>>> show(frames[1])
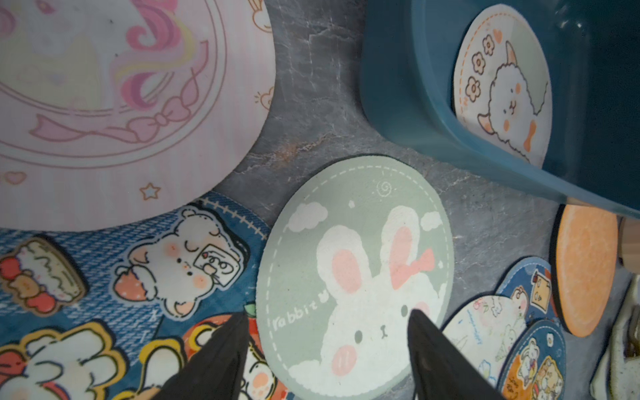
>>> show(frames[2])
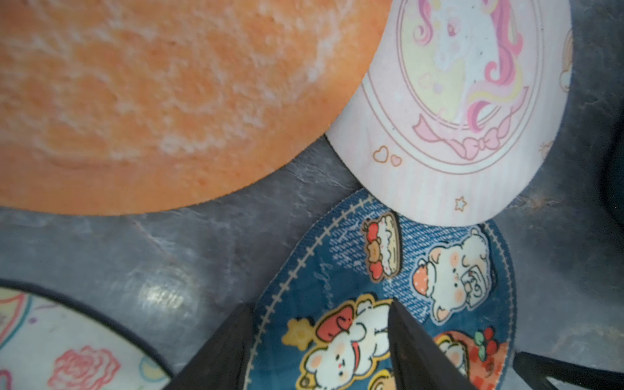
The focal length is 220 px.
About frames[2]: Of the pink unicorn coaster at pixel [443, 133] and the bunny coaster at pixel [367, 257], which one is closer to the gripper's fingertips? bunny coaster
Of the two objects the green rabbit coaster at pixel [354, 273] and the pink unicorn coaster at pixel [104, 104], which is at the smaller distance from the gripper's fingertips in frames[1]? green rabbit coaster
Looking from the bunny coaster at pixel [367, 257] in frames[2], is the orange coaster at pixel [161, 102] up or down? up
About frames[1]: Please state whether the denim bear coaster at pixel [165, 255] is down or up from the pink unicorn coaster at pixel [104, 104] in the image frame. down
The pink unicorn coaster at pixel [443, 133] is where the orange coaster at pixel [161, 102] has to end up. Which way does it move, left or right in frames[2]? right
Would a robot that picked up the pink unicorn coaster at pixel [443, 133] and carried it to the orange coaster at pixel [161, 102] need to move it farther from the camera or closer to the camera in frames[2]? closer
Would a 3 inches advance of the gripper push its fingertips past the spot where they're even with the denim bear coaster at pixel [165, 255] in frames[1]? Yes
